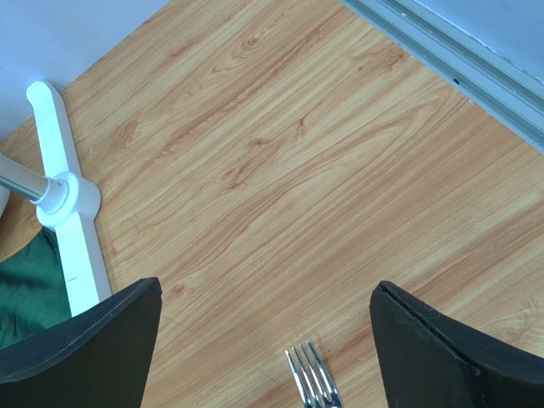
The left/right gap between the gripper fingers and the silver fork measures 4 centimeters to the right.
